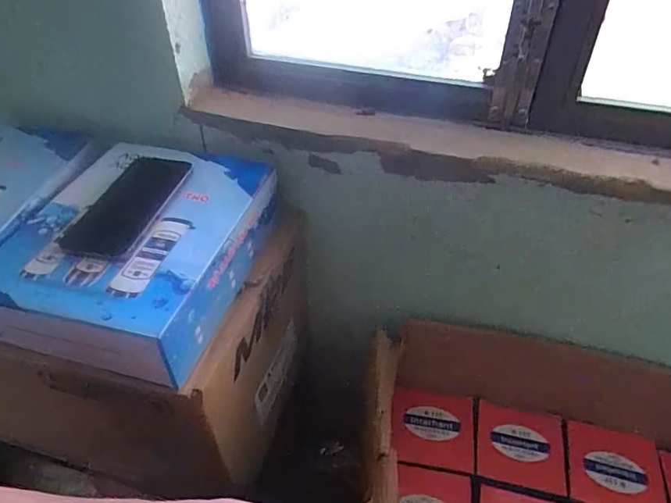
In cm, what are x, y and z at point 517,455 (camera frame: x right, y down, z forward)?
(25.7, 28.9, 70.1)

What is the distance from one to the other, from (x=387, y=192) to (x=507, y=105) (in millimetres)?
174

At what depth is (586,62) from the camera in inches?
21.86

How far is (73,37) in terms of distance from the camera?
627mm

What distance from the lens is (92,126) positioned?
0.67 metres

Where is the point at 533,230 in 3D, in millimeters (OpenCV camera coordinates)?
(229, -24, 572)

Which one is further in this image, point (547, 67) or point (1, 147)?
point (1, 147)

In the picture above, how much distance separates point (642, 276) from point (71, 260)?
2.007 feet

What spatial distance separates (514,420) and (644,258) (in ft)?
1.03

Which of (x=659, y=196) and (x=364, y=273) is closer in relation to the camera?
(x=659, y=196)

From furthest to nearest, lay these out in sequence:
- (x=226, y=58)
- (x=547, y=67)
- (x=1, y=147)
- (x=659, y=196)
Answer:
(x=226, y=58) → (x=1, y=147) → (x=547, y=67) → (x=659, y=196)

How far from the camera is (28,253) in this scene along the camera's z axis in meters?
0.49

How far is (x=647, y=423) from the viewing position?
2.254ft

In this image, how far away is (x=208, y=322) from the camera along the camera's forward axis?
0.48m

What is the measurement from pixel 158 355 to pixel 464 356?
45.5 cm

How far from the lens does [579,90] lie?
57.0cm

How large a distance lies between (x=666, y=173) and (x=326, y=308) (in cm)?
43.7

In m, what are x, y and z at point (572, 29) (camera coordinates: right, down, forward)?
(0.250, -0.235, 0.524)

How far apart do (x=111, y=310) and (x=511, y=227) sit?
436mm

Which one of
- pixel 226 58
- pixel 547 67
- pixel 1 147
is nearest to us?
pixel 547 67

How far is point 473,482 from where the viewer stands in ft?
2.22

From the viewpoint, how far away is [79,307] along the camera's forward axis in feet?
1.42

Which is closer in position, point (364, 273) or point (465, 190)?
point (465, 190)
